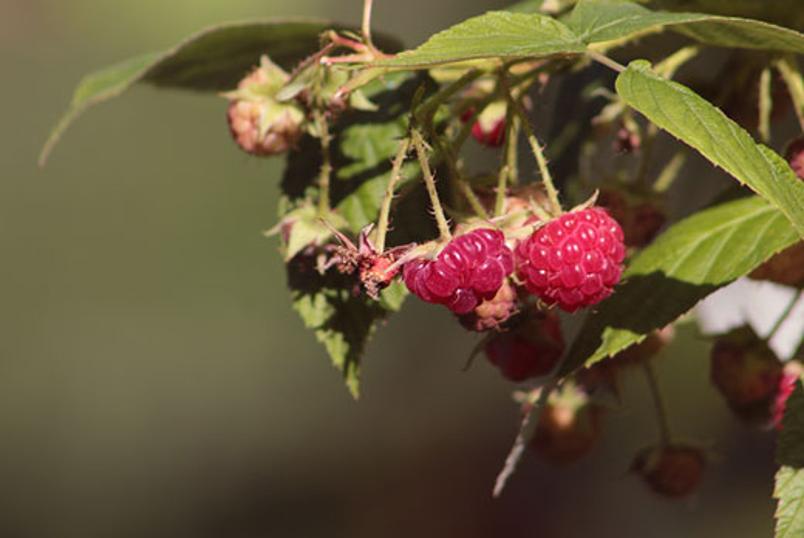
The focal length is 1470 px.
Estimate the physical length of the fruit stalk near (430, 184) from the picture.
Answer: 1.8 cm
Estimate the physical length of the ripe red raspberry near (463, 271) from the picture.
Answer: 1.6 cm
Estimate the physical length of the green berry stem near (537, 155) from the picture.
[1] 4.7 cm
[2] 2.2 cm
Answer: 2
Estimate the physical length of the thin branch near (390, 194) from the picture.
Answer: 1.8 cm
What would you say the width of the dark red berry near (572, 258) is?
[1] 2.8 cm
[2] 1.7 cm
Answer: 2
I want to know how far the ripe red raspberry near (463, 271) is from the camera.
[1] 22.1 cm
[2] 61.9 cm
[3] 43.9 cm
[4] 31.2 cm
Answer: 1
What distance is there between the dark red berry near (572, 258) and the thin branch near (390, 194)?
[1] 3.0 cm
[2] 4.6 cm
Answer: 1
